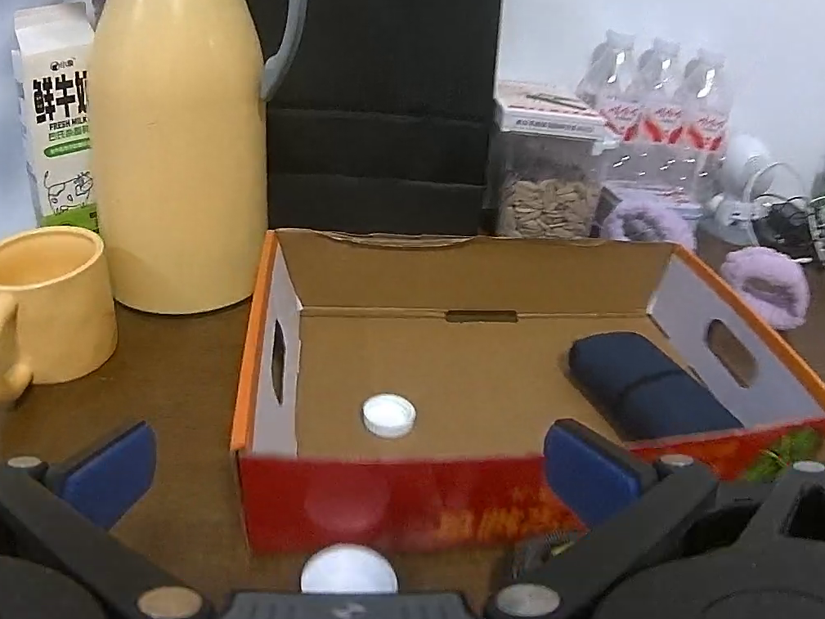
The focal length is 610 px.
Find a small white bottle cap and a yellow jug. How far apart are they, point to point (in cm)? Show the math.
Small white bottle cap: at (388, 416), depth ≈ 34.6 cm
Yellow jug: at (180, 81), depth ≈ 37.7 cm
Gap across the image ≈ 24.8 cm
Depth gap = 37.7 − 34.6 = 3.1 cm
Distance = √(gap across the image² + depth gap²) = √(24.8² + 3.1²) = 25.0 cm
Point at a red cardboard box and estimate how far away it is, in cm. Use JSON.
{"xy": [470, 328], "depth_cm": 44.8}
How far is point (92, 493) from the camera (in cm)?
10.6
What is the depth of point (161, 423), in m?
0.344
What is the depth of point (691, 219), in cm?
56.5
